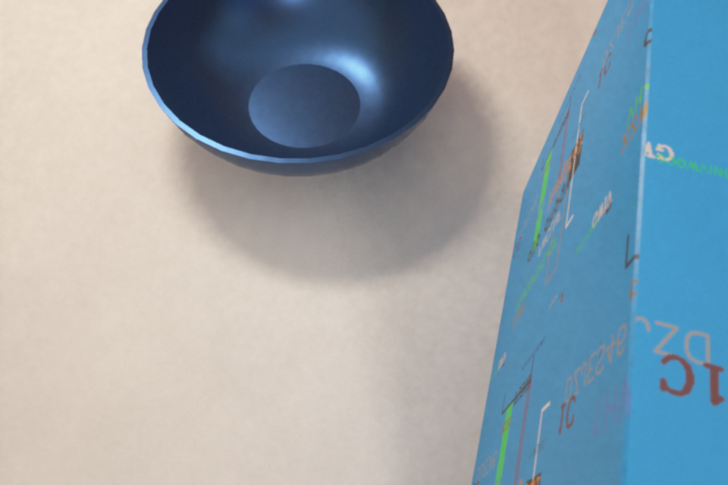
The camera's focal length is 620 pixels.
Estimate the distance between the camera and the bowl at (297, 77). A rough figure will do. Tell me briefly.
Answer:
Close to 0.43 m.
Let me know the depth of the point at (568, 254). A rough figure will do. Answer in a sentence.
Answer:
It's about 0.22 m away.
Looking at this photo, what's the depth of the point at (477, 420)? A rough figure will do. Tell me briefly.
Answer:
Estimated at 0.32 m.
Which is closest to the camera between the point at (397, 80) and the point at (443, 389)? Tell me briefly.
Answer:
The point at (443, 389), by the look of it.
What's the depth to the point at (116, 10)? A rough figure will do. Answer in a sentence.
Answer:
The point at (116, 10) sits about 0.46 m away.
